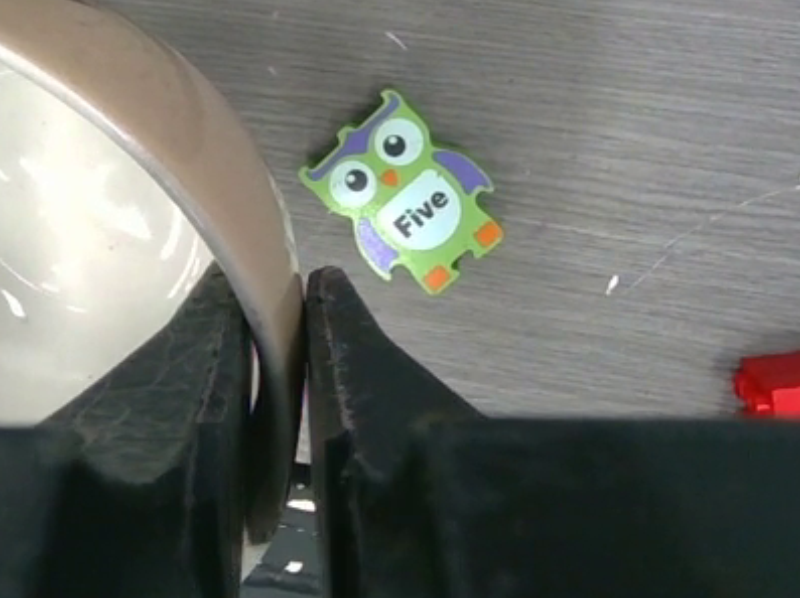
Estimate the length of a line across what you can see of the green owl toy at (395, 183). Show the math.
Physical span ≈ 6.4 cm
Endpoints: (344, 127), (462, 257)
Span in the image = sqrt((462 - 344)^2 + (257 - 127)^2) = 176 px
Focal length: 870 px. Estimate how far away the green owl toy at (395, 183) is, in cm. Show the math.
Distance = focal length * physical span / span in the image = 870 * 6.4 / 176 = 31.6 cm
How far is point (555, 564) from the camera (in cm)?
3.2
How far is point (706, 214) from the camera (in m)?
0.324
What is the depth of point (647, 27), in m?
0.317
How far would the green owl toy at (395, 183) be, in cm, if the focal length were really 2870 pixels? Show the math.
Distance = focal length * physical span / span in the image = 2870 * 6.4 / 176 = 104.4 cm
